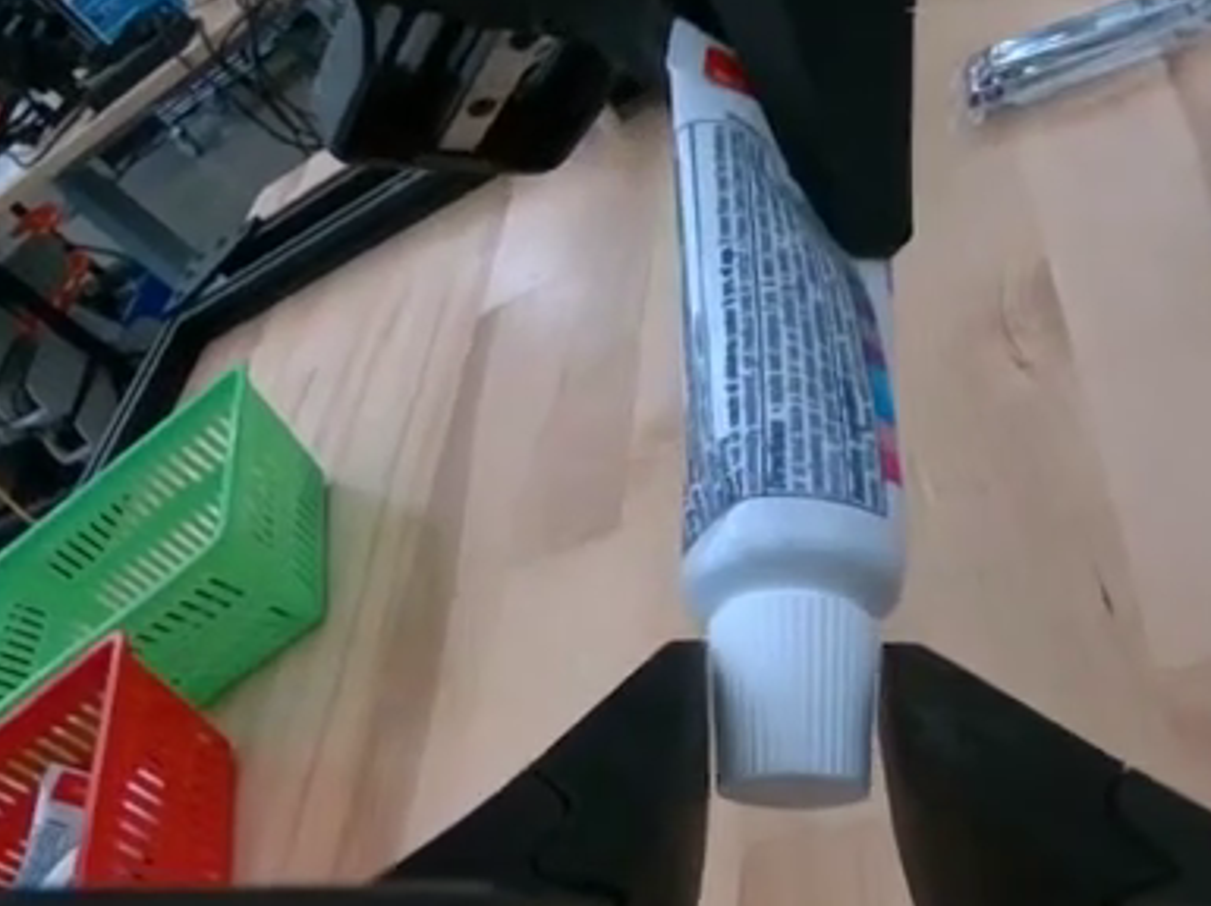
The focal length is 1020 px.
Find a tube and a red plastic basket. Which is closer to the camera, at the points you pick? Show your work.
Tube: at (794, 457), depth ~ 11.2 cm
Red plastic basket: at (108, 725), depth ~ 29.8 cm
Depths: 11.2 < 29.8
Answer: tube
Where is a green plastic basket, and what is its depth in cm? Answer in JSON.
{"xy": [228, 599], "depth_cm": 34.9}
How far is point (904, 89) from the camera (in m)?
0.142
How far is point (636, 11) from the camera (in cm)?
14.9
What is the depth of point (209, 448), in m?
0.419
